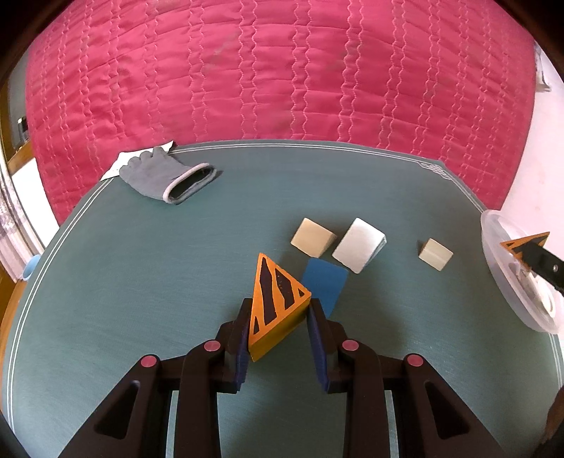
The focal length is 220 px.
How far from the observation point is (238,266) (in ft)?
0.592

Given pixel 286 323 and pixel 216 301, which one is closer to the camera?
pixel 286 323

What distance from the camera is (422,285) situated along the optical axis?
170 millimetres

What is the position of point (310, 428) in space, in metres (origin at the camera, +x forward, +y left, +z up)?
(0.096, -0.016, -0.108)

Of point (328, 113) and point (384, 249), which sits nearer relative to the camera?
point (384, 249)

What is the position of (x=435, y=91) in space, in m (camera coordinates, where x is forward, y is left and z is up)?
(0.305, -0.351, 0.361)

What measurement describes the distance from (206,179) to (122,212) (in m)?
0.126

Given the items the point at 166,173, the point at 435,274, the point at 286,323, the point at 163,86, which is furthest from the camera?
the point at 163,86

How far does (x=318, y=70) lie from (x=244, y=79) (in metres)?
0.142

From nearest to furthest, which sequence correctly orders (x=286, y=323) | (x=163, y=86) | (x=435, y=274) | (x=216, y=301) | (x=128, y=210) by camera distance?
(x=286, y=323) < (x=216, y=301) < (x=435, y=274) < (x=128, y=210) < (x=163, y=86)

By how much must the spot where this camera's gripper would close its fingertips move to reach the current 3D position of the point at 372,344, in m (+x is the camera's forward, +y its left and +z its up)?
(0.004, -0.064, -0.034)

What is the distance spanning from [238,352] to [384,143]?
0.506 m

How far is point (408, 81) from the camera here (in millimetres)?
304

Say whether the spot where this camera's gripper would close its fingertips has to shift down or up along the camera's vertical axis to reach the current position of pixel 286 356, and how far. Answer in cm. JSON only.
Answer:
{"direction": "down", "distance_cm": 3.7}

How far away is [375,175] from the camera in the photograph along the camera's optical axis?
12.37 inches

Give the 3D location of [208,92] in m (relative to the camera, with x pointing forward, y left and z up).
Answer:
(0.321, 0.144, 0.300)

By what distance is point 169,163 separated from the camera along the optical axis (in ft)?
0.933

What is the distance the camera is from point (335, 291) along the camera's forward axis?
148 mm

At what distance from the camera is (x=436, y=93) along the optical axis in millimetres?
309

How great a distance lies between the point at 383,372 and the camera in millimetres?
64

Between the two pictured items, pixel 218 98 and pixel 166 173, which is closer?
pixel 166 173

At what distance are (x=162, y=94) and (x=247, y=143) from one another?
0.217 meters

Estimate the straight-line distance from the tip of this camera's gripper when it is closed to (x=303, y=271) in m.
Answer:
0.054

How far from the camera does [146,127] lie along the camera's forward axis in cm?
34.2

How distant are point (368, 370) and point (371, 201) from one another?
9.38 inches

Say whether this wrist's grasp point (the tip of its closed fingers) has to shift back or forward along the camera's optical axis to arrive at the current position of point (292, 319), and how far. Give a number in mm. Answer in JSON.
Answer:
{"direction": "back", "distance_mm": 28}

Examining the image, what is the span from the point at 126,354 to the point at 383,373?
166mm
